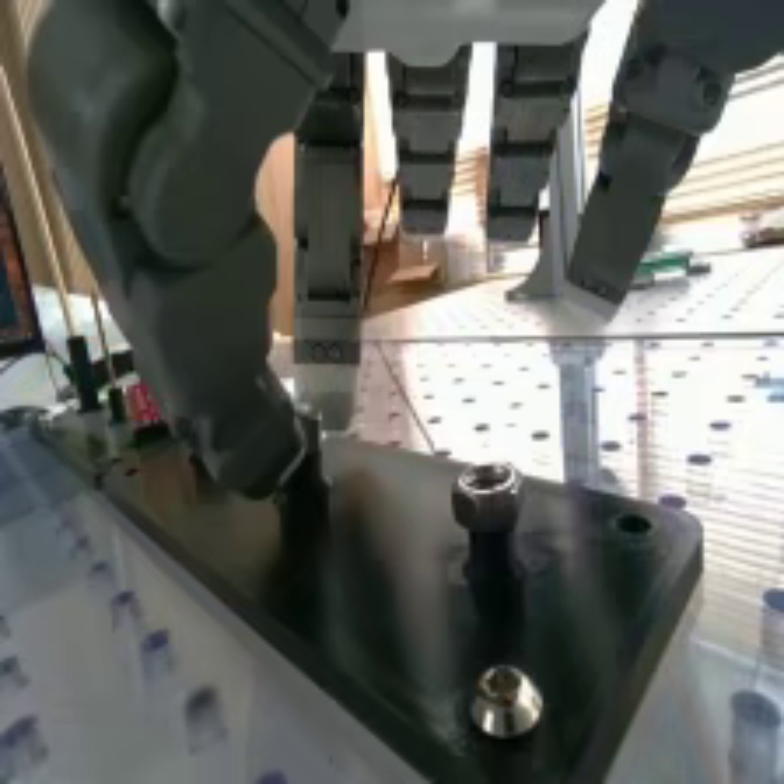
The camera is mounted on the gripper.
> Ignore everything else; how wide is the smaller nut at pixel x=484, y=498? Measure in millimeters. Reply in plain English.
Best guess: 12 millimeters.
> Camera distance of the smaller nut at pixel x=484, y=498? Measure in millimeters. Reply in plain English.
That's 88 millimeters.
